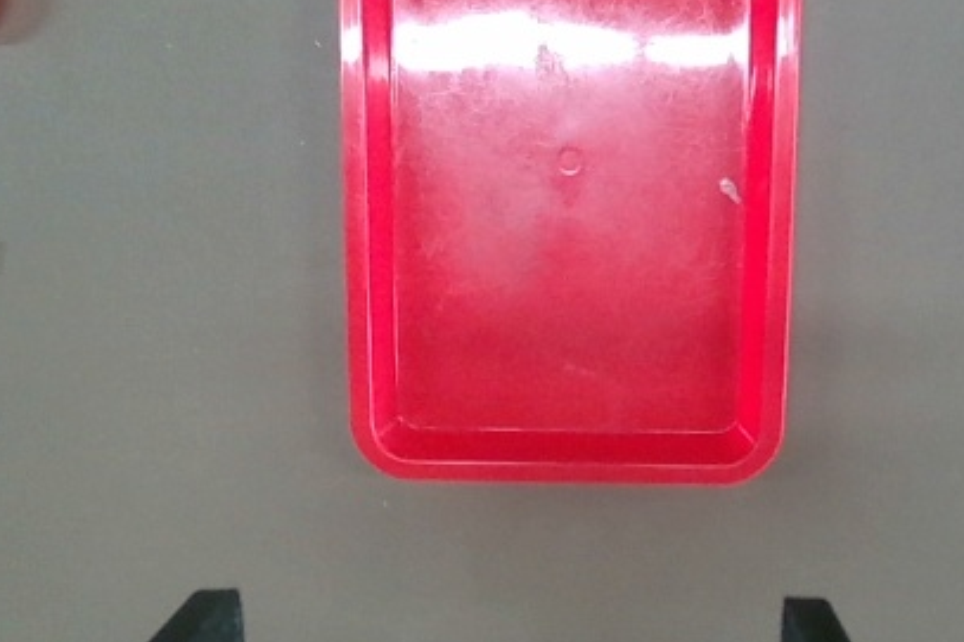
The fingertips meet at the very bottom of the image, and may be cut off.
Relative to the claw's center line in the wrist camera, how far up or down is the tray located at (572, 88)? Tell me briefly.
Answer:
5.2 inches up in the tool frame.
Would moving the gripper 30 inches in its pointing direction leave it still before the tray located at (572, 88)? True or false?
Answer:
False
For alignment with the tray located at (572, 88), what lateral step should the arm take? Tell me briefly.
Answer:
Roughly 0.3 inches right for the tray located at (572, 88).
